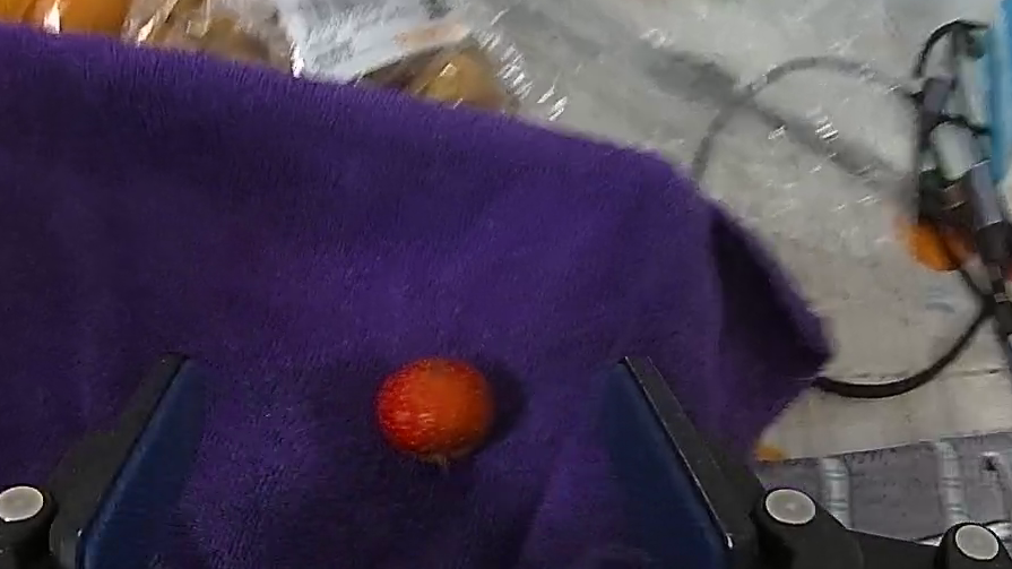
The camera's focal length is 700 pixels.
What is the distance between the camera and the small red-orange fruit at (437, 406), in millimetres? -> It's roughly 133 mm from the lens.
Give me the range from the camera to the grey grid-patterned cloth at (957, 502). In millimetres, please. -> Around 130 mm.
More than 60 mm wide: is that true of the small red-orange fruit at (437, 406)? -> No
